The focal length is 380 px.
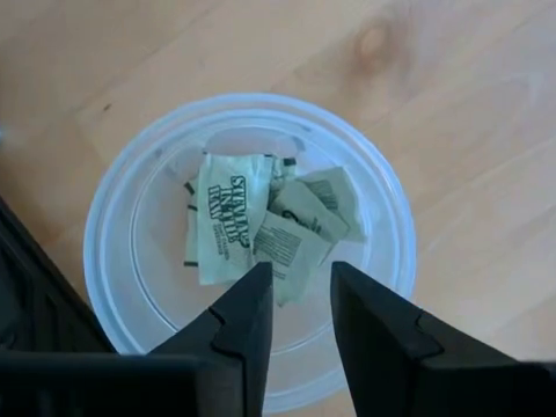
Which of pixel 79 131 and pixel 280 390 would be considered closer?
pixel 280 390

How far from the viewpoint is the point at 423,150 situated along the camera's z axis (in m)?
0.209

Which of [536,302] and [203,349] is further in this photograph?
[536,302]

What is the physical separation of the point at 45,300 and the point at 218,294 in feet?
0.283

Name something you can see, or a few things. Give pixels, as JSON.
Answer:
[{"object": "clear cup", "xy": [118, 220]}]

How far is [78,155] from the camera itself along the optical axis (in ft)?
0.626

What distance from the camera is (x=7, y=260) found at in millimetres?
170

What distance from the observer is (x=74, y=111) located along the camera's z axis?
187 millimetres

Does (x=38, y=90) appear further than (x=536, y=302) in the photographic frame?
No

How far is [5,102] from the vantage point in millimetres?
183

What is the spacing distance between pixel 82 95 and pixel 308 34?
0.120 meters

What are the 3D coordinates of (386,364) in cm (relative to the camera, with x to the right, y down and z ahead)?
(1.9, 2.8, 6.8)

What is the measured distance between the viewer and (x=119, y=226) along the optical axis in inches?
4.80

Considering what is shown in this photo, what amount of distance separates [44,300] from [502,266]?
0.822 ft

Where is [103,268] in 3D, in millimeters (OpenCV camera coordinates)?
(-56, 19, 117)

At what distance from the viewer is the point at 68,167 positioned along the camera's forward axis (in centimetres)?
19.1

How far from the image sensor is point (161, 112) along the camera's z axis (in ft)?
0.629

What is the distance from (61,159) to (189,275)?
0.299 feet
